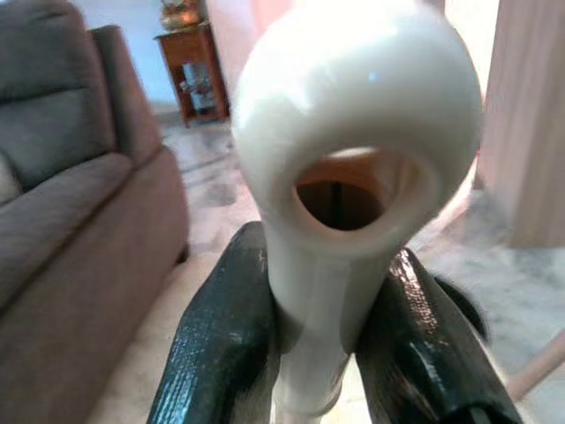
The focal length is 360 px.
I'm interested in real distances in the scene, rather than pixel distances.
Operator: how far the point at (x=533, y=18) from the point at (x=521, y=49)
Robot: About 8.1 centimeters
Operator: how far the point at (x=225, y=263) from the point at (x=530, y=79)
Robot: About 114.5 centimeters
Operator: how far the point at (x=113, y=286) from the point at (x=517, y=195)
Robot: About 113.3 centimeters
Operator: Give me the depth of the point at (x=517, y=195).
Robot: About 103.8 centimeters
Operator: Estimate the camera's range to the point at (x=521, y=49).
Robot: About 97.8 centimeters
